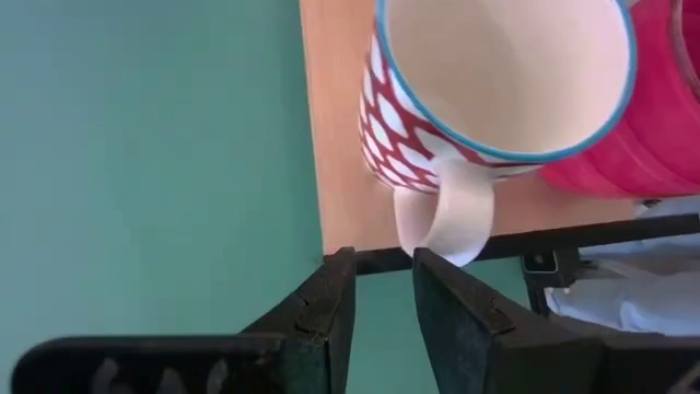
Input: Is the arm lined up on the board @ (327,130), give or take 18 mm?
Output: Nope
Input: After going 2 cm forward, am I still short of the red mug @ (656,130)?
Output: Yep
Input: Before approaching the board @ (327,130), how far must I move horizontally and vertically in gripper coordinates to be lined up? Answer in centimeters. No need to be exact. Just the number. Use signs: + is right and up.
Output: -3, 2
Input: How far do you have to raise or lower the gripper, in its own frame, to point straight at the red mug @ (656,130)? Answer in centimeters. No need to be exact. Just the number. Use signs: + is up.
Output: 4
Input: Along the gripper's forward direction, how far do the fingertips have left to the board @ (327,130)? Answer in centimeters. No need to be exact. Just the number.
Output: 11
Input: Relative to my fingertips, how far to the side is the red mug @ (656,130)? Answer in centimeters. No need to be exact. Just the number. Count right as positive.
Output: 10
